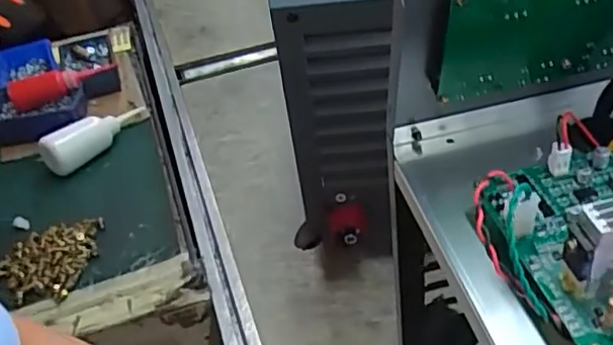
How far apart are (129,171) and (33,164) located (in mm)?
158

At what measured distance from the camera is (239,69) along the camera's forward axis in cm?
121.6

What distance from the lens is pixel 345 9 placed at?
21.78 inches

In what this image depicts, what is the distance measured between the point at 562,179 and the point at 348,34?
0.944 ft

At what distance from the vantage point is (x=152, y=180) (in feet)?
3.116

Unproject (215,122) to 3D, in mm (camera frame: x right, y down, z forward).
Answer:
(-152, -83, 1050)

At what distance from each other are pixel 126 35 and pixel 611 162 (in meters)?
1.132

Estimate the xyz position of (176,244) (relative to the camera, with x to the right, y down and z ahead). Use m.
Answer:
(-0.168, 0.093, 0.815)

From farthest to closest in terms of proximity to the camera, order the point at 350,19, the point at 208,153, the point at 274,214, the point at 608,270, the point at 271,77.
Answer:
1. the point at 271,77
2. the point at 208,153
3. the point at 274,214
4. the point at 350,19
5. the point at 608,270

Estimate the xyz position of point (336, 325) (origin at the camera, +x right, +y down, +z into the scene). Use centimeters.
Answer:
(3.3, 17.0, 69.4)

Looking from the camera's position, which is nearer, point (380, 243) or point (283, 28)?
point (283, 28)

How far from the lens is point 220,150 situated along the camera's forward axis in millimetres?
984

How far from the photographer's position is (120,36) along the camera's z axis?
4.228 feet

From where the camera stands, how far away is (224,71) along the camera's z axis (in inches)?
48.98

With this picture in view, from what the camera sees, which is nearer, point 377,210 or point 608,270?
point 608,270

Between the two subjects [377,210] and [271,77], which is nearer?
[377,210]

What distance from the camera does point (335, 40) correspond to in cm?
56.7

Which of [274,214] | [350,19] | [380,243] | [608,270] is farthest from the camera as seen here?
[274,214]

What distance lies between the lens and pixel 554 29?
0.392 meters

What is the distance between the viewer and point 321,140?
2.134 feet

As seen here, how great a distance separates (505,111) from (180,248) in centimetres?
51.0

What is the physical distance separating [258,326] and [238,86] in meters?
0.559

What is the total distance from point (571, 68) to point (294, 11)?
0.264m
